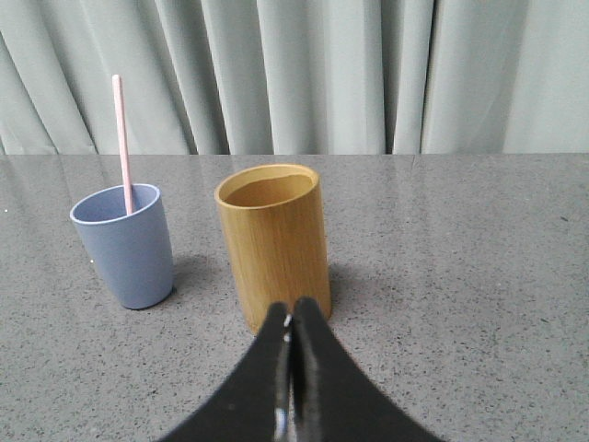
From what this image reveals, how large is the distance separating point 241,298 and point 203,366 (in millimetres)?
61

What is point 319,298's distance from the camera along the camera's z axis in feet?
1.222

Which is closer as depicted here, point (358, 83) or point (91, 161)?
point (358, 83)

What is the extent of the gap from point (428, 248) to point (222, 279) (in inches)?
8.56

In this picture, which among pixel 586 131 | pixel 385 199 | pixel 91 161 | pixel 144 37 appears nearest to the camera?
pixel 385 199

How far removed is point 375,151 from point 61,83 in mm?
574

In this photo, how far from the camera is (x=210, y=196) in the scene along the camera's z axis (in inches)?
25.72

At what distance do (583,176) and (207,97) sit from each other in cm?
57.5

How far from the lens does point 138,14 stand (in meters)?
0.724

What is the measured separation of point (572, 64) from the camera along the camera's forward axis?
59.5 centimetres

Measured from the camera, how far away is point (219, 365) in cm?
36.5

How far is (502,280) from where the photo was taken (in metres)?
0.416

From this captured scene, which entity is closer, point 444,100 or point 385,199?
point 385,199

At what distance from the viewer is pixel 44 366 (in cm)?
38.8

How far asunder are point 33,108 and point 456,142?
765 mm

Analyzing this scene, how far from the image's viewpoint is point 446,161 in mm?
660

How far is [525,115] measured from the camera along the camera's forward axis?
658 millimetres

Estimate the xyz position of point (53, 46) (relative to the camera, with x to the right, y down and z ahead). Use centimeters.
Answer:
(-41.8, -28.8, 80.4)

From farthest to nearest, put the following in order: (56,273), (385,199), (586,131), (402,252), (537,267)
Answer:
(586,131) > (385,199) > (56,273) > (402,252) > (537,267)

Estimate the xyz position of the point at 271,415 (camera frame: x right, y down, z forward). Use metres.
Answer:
(-0.003, 0.030, 0.066)

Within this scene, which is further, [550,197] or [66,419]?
[550,197]

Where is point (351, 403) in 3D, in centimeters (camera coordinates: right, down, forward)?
(0.9, 2.9, 6.9)

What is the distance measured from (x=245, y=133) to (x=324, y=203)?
0.876ft
